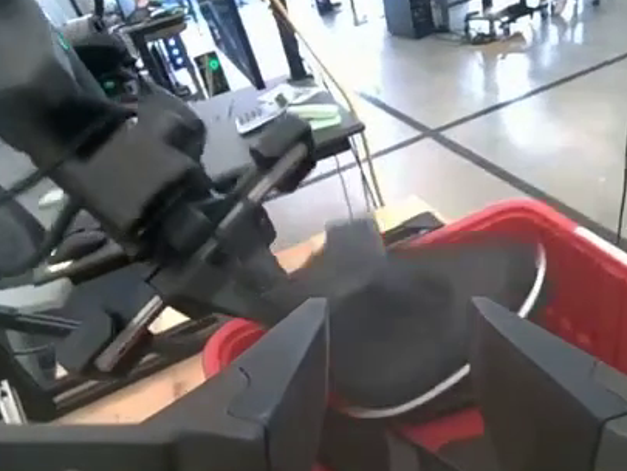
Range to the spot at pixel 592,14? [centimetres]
415.6 cm
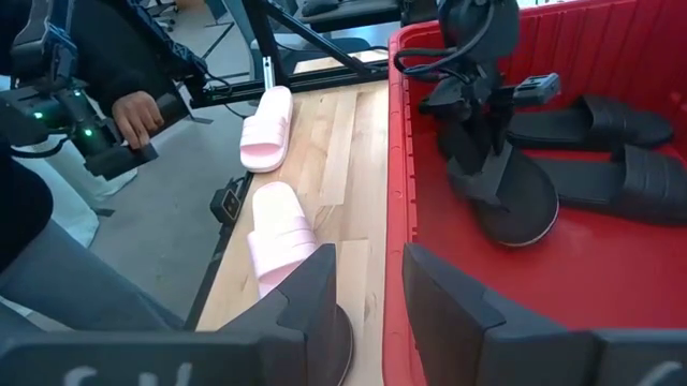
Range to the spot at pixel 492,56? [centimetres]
37.2 cm
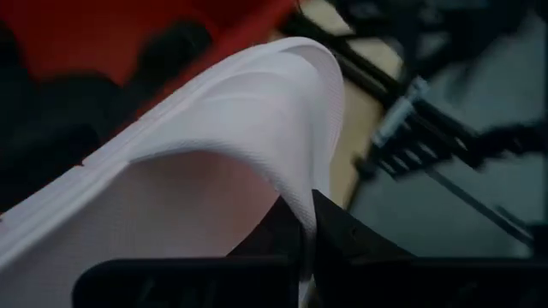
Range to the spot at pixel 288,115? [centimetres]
10.8 cm
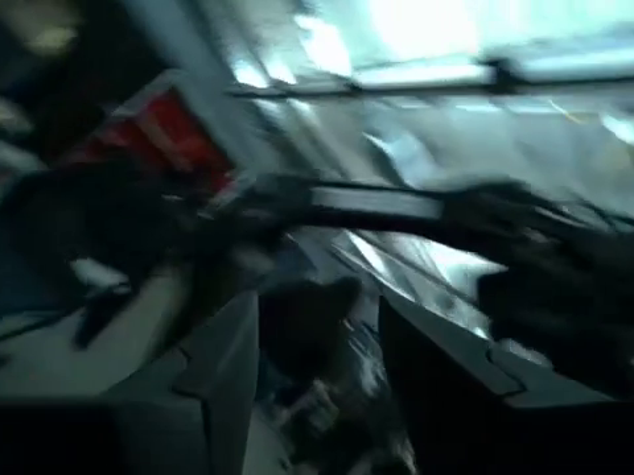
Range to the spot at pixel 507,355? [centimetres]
7.3 cm
